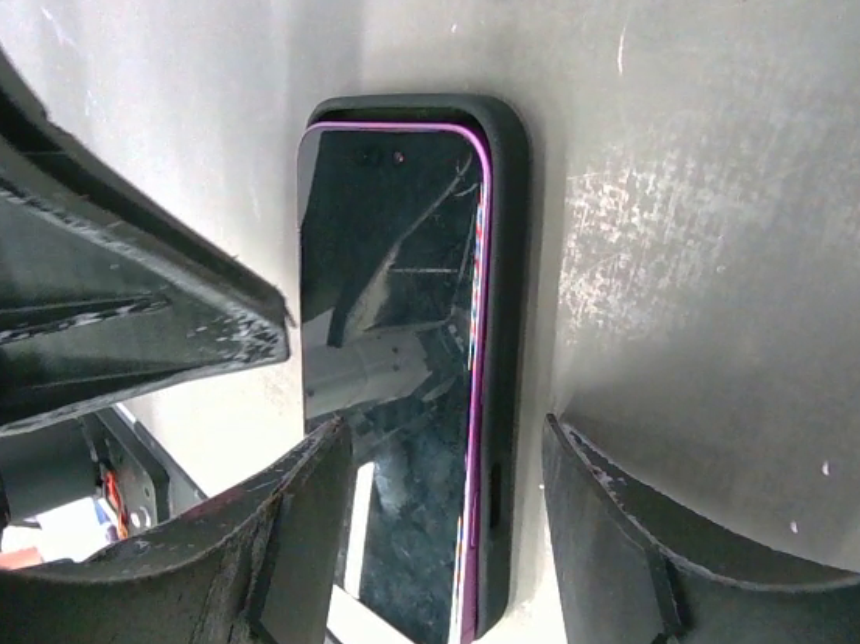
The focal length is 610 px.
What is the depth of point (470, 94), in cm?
13.8
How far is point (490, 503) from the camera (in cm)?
15.7
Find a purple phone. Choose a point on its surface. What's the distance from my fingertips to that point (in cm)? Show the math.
Where the fingertips would meet: pixel (448, 433), depth: about 14.9 cm
Purple phone: pixel (392, 193), depth: about 15.2 cm
Ahead = object depth - fingertip depth = 15.2 - 14.9 = 0.3 cm
Right of the fingertips: about -1.4 cm
Down from the fingertips: about -5.9 cm
Distance = sqrt(ahead^2 + right^2 + down^2) = sqrt(0.3^2 + (-1.4)^2 + (-5.9)^2) = 6.1 cm
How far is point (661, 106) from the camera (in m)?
0.115
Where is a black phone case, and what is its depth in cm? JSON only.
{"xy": [479, 112], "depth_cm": 13.1}
